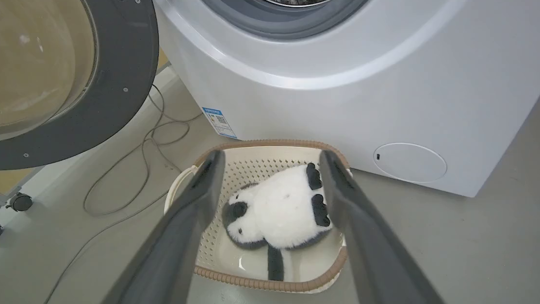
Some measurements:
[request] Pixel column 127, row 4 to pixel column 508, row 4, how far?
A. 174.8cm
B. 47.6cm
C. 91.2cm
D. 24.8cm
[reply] B.
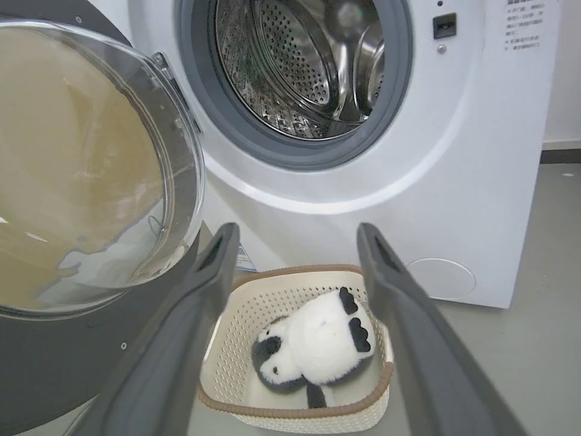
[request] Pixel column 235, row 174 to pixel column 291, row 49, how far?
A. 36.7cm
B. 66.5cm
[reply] A.
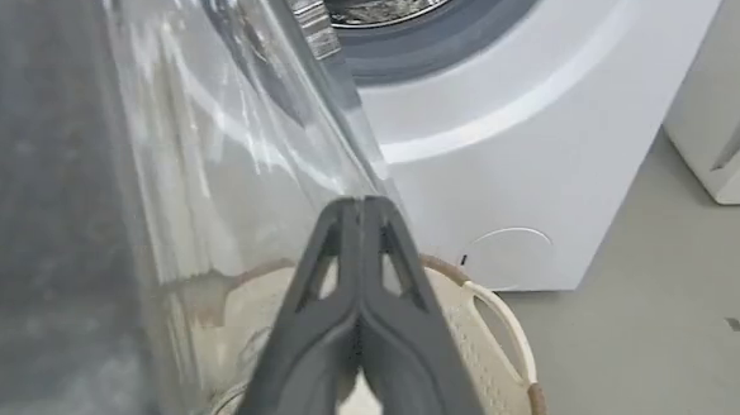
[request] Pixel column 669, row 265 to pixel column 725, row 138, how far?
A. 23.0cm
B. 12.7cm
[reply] A.
